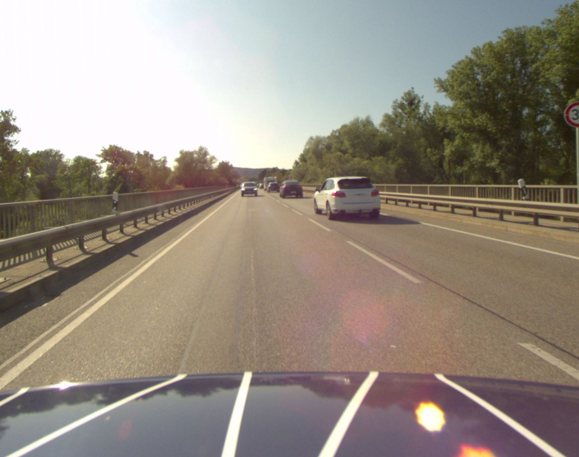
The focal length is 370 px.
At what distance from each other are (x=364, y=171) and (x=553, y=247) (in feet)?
132

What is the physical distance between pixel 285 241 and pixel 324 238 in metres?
1.27

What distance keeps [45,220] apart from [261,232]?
6.41 metres

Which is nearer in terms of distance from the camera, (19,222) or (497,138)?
(19,222)

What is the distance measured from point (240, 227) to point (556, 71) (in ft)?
191

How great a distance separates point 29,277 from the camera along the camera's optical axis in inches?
234

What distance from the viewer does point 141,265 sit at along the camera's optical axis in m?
7.62

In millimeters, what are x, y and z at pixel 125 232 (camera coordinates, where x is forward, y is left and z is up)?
(11503, 5294, -122)

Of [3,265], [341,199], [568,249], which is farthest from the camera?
[341,199]

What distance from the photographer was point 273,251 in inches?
362

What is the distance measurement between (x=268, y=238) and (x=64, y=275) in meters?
5.96

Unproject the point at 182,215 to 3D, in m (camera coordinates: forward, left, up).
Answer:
(17.63, 5.29, 0.65)

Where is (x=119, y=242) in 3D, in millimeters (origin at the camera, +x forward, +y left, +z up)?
(9681, 4620, -368)

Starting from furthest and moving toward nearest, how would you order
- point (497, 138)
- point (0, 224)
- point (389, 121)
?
1. point (497, 138)
2. point (389, 121)
3. point (0, 224)

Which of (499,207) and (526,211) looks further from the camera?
(499,207)

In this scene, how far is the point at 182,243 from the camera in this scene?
10356 mm

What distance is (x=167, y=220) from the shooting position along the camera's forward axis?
15.4 metres

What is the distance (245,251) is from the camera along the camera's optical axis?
30.0ft

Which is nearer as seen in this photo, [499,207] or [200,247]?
[200,247]

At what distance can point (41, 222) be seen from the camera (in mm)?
8113

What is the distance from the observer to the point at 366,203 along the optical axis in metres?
13.4

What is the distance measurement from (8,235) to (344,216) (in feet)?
32.9

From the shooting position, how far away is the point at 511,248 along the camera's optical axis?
9124 mm
